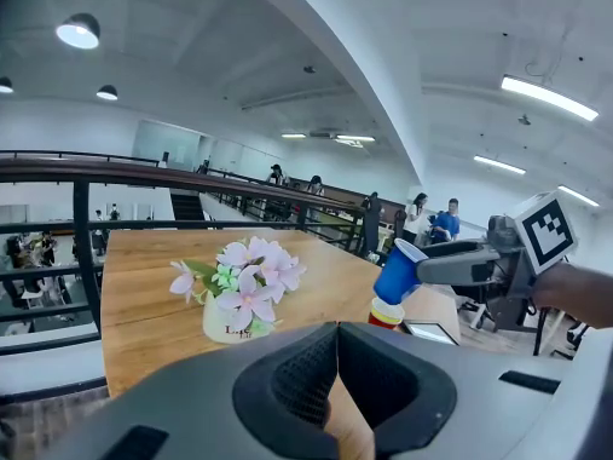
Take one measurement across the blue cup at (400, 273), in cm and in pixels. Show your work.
Real span ≈ 5.1 cm
Edges: (384, 266), (420, 283)
Apparent span = √((420 - 384)² + (283 - 266)²) = 40 px
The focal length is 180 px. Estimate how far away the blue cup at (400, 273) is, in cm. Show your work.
Depth = focal length · real span / apparent span = 180 · 5.1 / 40 = 22.9 cm
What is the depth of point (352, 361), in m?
0.09
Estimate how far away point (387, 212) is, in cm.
528.3
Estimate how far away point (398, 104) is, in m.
2.04
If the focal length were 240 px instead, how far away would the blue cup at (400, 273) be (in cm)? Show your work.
Depth = focal length · real span / apparent span = 240 · 5.1 / 40 = 30.6 cm
